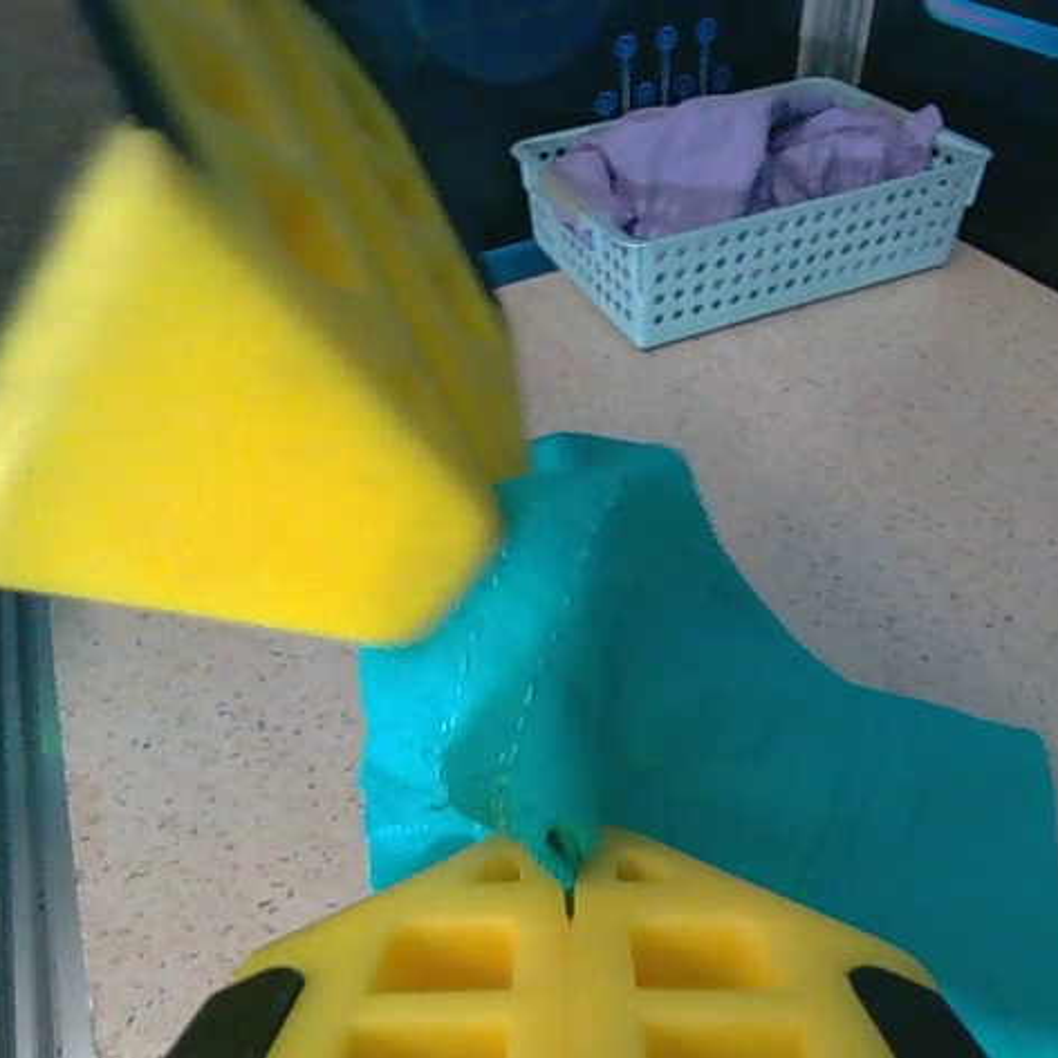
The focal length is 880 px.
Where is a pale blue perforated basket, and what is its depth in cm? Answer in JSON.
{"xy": [669, 290], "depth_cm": 57.8}
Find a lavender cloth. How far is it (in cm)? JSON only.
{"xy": [702, 162], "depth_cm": 61.3}
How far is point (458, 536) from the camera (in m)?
0.072
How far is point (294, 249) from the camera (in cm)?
6.8
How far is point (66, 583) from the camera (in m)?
0.063
